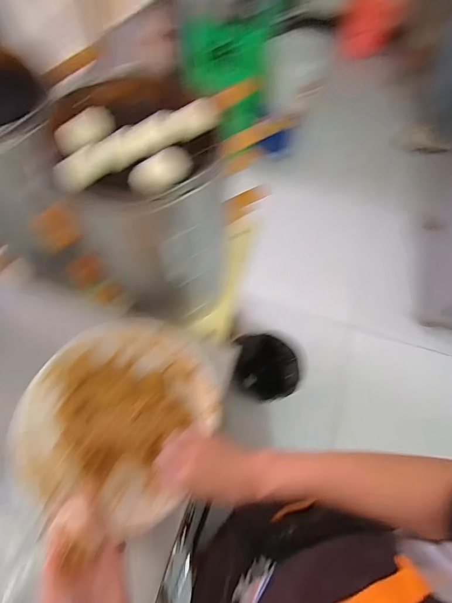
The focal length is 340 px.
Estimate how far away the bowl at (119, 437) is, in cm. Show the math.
Endpoints: (124, 321), (124, 537)
Actual span ≈ 31.4 cm
Apparent span = 537 - 321 = 216 px
Distance = focal length · actual span / apparent span = 340 · 31.4 / 216 = 49.4 cm
